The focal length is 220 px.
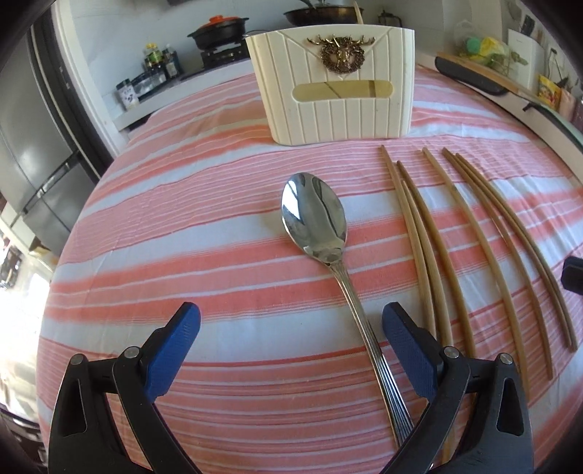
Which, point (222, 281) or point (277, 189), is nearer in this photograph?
point (222, 281)

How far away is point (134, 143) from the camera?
37.2 cm

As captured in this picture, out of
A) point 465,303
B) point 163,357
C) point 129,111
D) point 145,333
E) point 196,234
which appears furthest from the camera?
point 129,111

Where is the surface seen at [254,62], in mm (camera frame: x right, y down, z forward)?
(-32, -165, 159)

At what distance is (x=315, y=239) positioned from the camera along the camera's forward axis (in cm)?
13.5

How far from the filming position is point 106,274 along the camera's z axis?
0.16m

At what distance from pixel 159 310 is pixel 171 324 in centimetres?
6.0

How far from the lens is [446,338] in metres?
0.09

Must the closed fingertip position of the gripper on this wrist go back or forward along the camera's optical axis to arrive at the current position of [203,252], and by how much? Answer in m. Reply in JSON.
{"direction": "forward", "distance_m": 0.025}

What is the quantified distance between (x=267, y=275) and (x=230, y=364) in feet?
0.19

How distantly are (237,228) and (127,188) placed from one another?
21.4cm

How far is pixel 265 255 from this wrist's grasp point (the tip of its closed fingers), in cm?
3.3

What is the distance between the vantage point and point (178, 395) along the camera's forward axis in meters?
0.10

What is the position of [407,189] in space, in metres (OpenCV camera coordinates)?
(0.093, -0.041, 0.156)

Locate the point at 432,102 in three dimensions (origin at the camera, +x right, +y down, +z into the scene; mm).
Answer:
(232, -224, 257)

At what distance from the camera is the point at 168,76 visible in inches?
28.67

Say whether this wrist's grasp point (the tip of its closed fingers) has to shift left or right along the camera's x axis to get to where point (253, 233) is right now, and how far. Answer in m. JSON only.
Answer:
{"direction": "left", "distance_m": 0.026}

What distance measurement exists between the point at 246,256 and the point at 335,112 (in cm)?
15.7

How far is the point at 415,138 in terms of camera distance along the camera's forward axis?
200mm

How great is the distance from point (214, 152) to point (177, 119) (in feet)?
0.83

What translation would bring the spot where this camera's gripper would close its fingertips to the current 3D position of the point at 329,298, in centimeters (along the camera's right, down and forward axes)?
(2.2, -0.3, -1.0)

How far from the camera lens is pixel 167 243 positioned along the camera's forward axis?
0.553 ft

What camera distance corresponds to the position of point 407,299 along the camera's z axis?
0.11m

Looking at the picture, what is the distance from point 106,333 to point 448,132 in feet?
1.35

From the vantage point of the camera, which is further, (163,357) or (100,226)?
(100,226)

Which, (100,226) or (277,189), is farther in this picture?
(100,226)

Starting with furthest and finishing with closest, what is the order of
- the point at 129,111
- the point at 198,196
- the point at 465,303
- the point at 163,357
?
1. the point at 129,111
2. the point at 198,196
3. the point at 465,303
4. the point at 163,357
